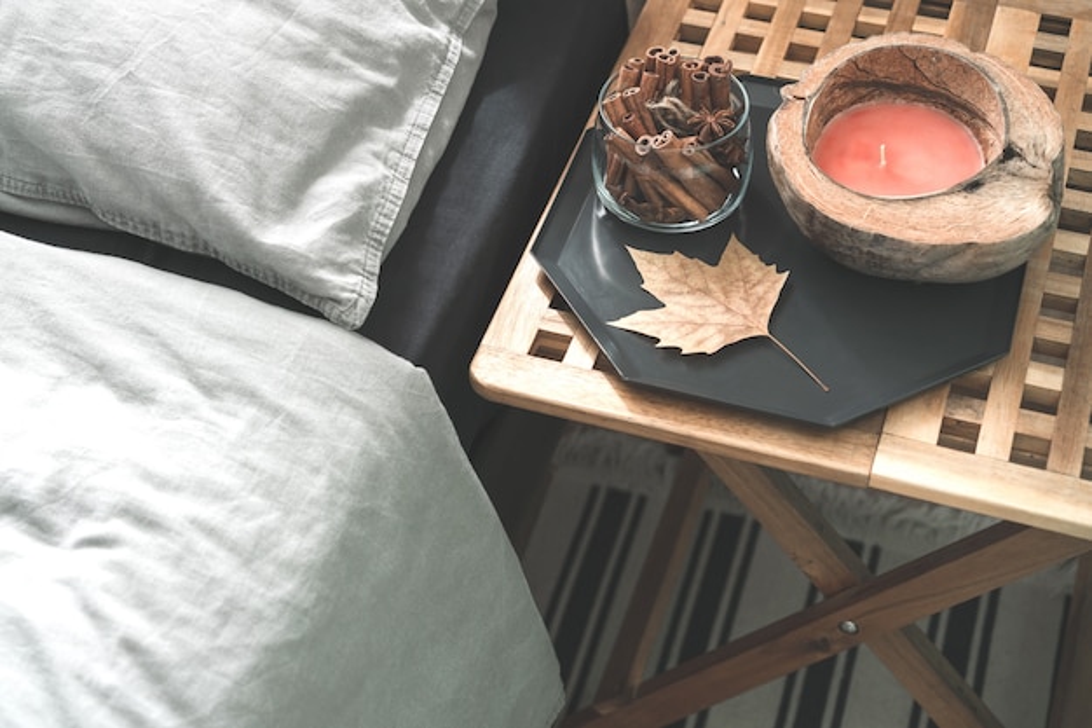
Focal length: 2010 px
gripper opening for the dried maple leaf	8.2cm
the coconut shell candle holder est. width	14.6cm
the coral candle long side	8.3cm
the bundle of cinnamon sticks distance from viewpoint	99.6cm
